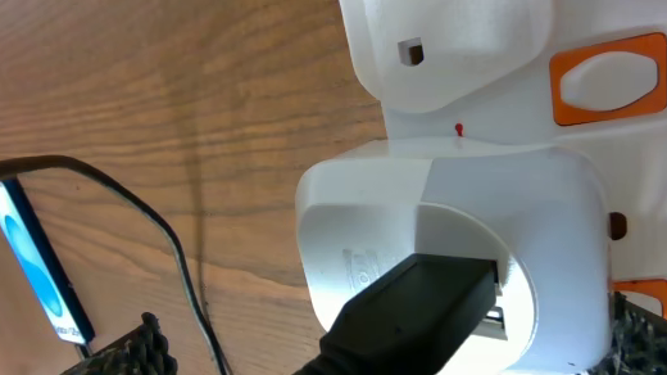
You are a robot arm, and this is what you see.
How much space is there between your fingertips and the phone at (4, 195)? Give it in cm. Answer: The phone at (4, 195) is 38.6 cm away.
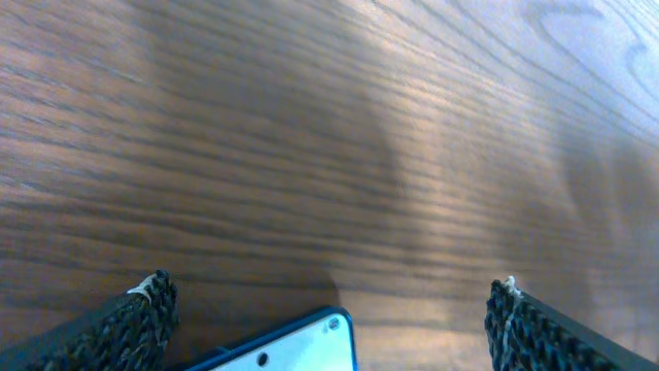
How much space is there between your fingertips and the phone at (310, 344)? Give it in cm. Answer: The phone at (310, 344) is 2.1 cm away.
